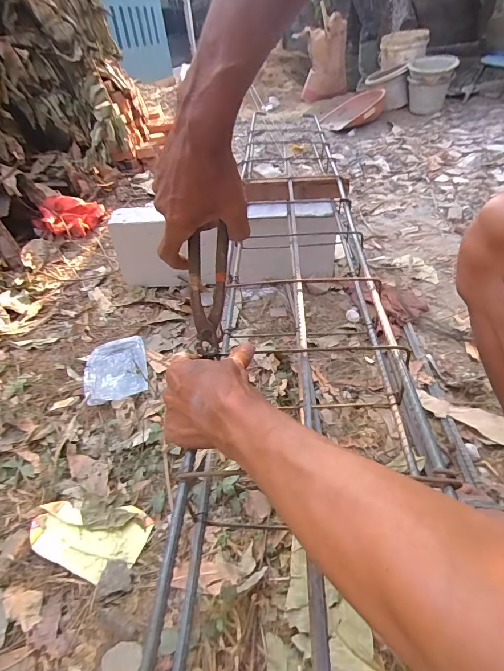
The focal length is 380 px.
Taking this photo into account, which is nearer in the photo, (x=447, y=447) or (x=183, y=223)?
(x=183, y=223)

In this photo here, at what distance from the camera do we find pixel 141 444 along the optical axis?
0.684m

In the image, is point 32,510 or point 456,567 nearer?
point 456,567

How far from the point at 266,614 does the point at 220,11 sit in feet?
2.099

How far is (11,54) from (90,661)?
150.3 centimetres

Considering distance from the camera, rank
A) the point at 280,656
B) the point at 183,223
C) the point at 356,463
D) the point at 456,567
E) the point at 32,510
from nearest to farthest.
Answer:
the point at 456,567 < the point at 356,463 < the point at 183,223 < the point at 280,656 < the point at 32,510

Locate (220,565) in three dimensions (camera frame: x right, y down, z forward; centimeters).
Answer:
(-4.2, 31.4, 51.5)

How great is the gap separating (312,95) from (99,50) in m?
1.487

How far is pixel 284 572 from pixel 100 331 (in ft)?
2.222

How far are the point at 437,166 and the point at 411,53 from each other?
1.009 m

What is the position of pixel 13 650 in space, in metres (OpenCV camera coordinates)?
(-0.290, 0.383, 0.460)

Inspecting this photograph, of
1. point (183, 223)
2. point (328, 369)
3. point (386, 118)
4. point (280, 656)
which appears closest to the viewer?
point (183, 223)

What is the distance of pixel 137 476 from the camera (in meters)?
0.642

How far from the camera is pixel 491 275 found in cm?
44.4

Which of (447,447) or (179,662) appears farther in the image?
(447,447)

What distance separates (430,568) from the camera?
0.151m

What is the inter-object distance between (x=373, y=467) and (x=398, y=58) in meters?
2.678

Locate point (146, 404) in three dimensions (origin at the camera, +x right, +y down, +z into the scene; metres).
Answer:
(-0.211, 0.139, 0.759)

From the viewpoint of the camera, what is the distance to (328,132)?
2182 mm

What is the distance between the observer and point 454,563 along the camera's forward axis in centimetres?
14.9

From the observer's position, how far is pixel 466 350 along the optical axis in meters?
0.820

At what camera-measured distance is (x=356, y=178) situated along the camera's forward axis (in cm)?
168.8

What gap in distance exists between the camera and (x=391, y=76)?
6.991ft
